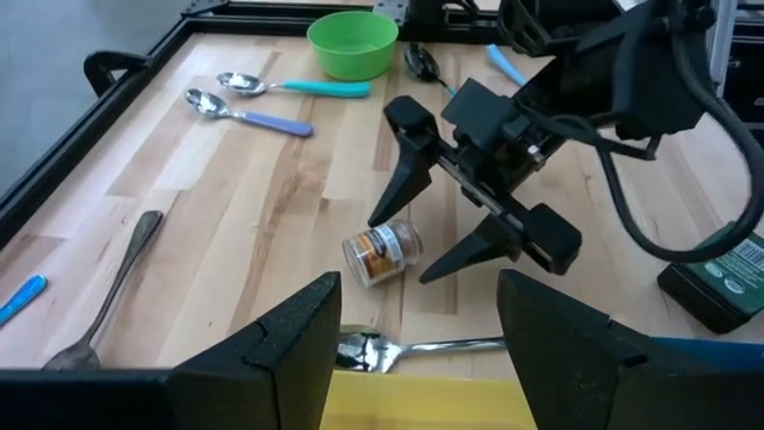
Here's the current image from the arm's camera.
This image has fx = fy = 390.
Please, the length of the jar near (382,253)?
Approximately 2.4 inches
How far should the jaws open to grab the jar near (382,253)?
Approximately 1.6 inches
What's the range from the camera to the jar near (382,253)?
Approximately 11.6 inches
